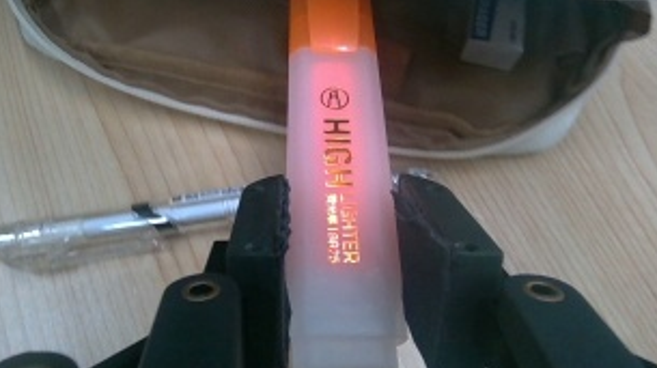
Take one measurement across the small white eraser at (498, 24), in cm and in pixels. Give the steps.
Physical span ≈ 1.7 cm
Opposite edges: (475, 19), (524, 30)
Span in the image = √((524 - 475)² + (30 - 19)²) = 50 px
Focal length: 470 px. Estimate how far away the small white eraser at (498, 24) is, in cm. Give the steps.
Depth = focal length · physical span / span in the image = 470 · 1.7 / 50 = 16.0 cm
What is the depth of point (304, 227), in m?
0.09
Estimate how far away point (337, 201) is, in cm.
8.7
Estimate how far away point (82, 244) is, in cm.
14.5
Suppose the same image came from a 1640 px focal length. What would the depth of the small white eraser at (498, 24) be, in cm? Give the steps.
Depth = focal length · physical span / span in the image = 1640 · 1.7 / 50 = 55.8 cm
